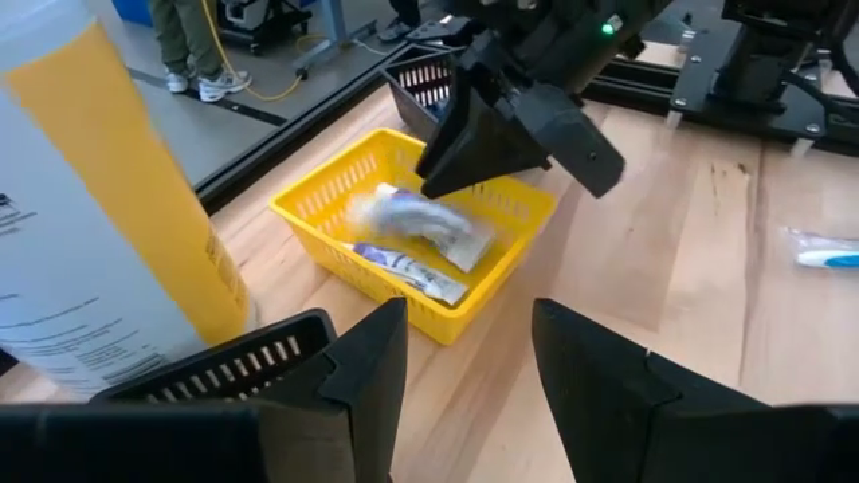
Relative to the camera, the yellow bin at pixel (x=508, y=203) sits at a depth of 29.1 centimeters.
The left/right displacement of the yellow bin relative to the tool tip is 3.9 centimeters to the right.
